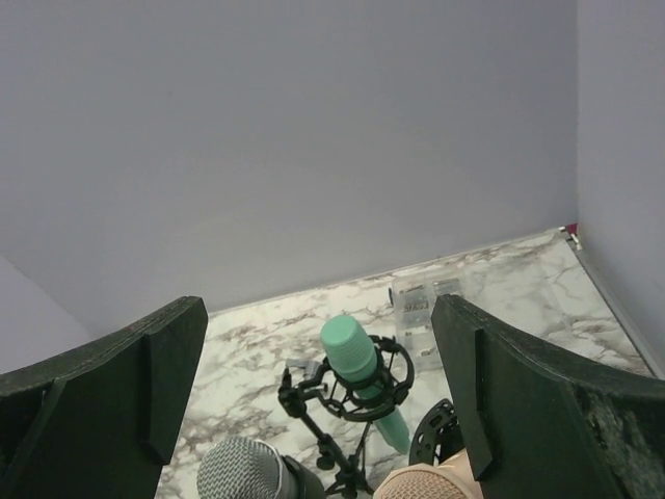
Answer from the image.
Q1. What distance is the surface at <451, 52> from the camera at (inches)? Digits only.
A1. 24.4

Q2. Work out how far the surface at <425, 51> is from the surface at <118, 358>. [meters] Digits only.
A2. 0.651

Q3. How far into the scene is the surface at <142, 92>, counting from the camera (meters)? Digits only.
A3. 0.669

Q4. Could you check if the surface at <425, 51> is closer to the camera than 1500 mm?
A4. Yes

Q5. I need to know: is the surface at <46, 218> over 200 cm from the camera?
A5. No

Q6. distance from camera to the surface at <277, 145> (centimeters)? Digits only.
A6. 72.5

